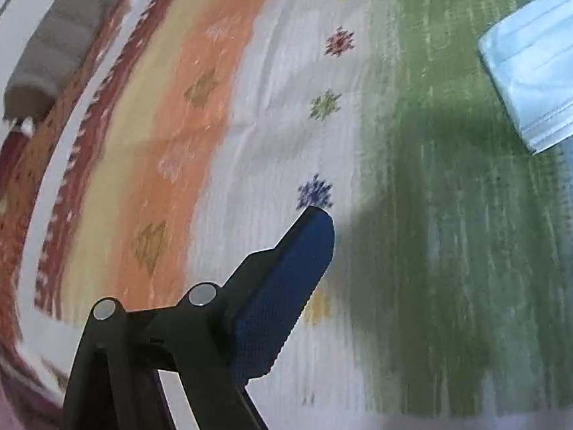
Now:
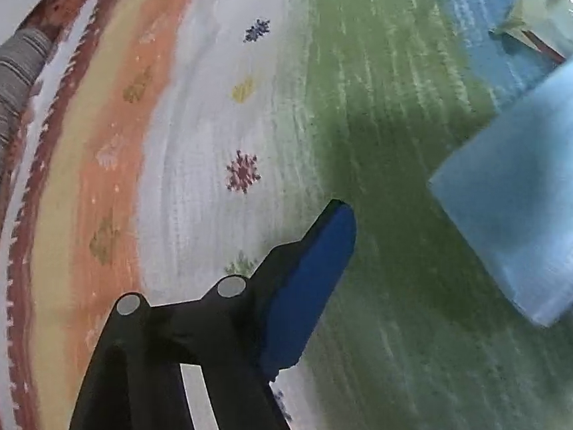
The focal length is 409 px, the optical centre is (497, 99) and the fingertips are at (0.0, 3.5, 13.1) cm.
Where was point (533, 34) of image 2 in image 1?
out of view
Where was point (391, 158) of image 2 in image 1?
[455, 40]
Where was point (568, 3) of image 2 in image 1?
out of view
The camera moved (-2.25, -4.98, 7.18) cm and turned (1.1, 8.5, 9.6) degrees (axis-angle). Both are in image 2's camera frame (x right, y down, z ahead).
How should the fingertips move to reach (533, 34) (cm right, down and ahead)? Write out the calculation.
Match in image 1: out of view, so can't triangulate
Depth by eye ≈ 19.0 cm
Right of the camera = (x − centre x) × depth / focal length = (533 − 497) × 19.0 / 409 = 1.7 cm
Down from the camera = (y − centre y) × depth / focal length = (34 − 99) × 19.0 / 409 = -3.0 cm
Offset = (right, down, depth) − fingertips = (1.7, -3.0, 19.0) − (0.0, 3.5, 13.1) = (1.7, -6.5, 5.9) cm
If I closed now, would that point be between the fingertips? no
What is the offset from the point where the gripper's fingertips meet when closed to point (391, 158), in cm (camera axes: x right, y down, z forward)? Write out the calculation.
Match in image 1: (455, 40)
Lens distortion: small
Corrected for the turn = (455, 40) rotated by (-1.1, -8.5, -9.6) degrees = (384, 60)
Disparity in y = 60 − 158 = -98 px
Pixels from centre = 60 − 99 = -39 px
Depth = (focal length × move down − pixels from centre × move ahead) / disparity = (409 × (-4.98) − (-39) × 7.18) / (-98) = (-2036.82 − (-280.02)) / (-98) = -1756.8 / (-98) = 17.9 cm
Right of the camera ≈ -4.8 cm
Down from the camera ≈ 2.7 cm
Offset = (right, down, depth) − fingertips = (-4.8, 2.7, 17.9) − (0.0, 3.5, 13.1) = (-4.8, -0.8, 4.8) cm
If I closed now, would that point be between the fingertips? no
